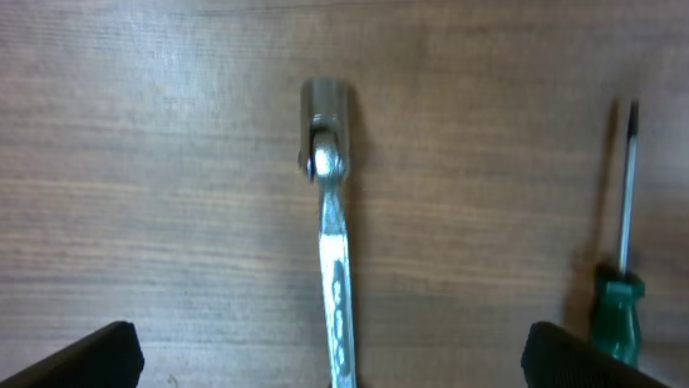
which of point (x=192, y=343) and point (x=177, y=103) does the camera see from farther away point (x=192, y=343)
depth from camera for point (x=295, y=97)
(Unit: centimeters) 14.9cm
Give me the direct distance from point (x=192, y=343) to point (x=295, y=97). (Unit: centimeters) 11.2cm
